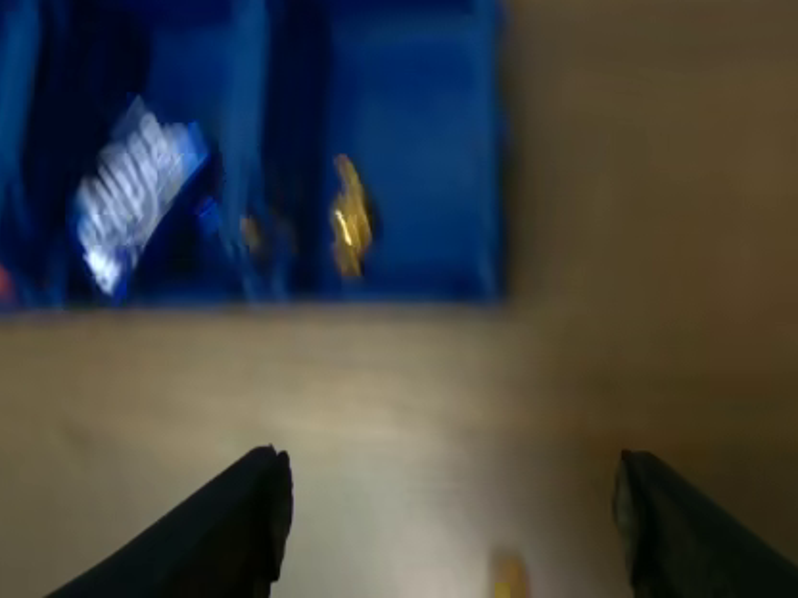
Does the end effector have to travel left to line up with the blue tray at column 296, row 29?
Yep
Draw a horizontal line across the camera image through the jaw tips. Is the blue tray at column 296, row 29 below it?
Nope
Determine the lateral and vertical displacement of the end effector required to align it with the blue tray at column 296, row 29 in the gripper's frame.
Left: 0.078 m, up: 0.031 m
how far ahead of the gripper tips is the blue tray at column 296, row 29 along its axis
0.222 m
